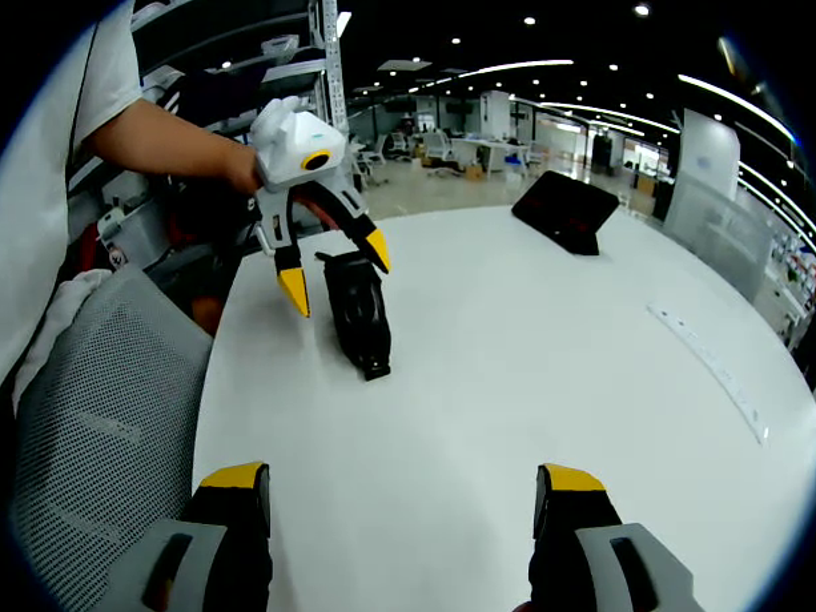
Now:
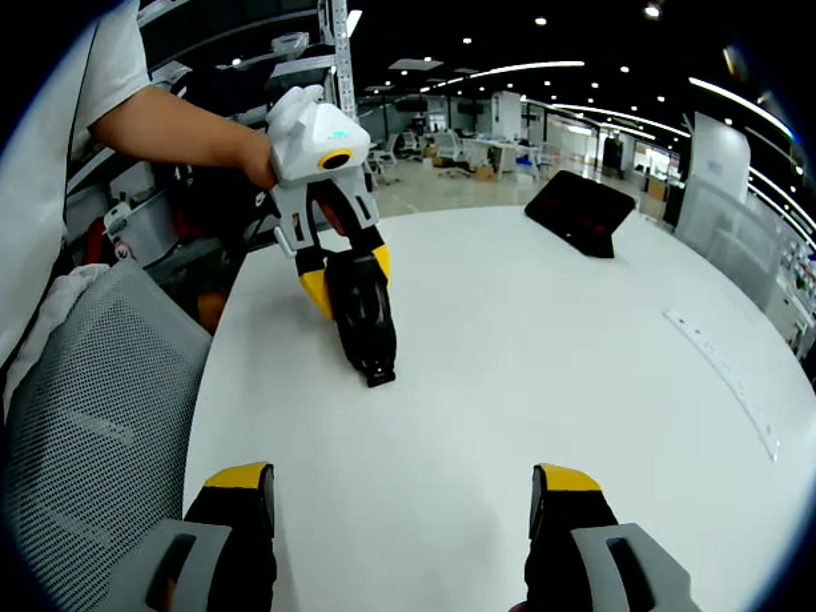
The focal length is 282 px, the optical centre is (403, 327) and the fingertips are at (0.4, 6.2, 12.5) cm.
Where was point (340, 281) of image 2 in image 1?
[338, 282]
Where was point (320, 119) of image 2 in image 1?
[300, 125]
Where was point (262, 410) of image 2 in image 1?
[261, 409]
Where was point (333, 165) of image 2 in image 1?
[314, 166]
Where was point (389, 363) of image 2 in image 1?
[385, 358]
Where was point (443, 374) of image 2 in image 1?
[436, 370]
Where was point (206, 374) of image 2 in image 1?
[209, 374]
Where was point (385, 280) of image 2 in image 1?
[379, 281]
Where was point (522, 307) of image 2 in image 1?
[510, 304]
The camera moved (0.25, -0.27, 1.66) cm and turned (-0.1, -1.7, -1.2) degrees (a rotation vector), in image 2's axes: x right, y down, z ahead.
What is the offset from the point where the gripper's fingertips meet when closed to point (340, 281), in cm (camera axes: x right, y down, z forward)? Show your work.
In image 1: (338, 282)
Lens distortion: small
Corrected for the turn = (338, 282) rotated by (0.1, 1.7, 1.2) degrees = (348, 281)
Parallax in x = 348 - 340 = 8 px, too small to triangulate
Estimated depth: about 22.3 cm
Right of the camera: about -5.2 cm
Down from the camera: about -3.7 cm
From the fingertips = (right, down, depth) - fingertips = (-5.2, -3.7, 22.3) - (0.4, 6.2, 12.5) = (-5.6, -9.9, 9.8) cm
Would closing now pinch that exact spot? no
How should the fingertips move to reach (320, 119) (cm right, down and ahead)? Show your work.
In image 1: (300, 125)
Lens distortion: too large to triangulate
Estimated depth: about 17.0 cm
Right of the camera: about -6.6 cm
Down from the camera: about -16.4 cm
From the fingertips = (right, down, depth) - fingertips = (-6.6, -16.4, 17.0) - (0.4, 6.2, 12.5) = (-7.0, -22.6, 4.5) cm
Would closing now pinch that exact spot? no
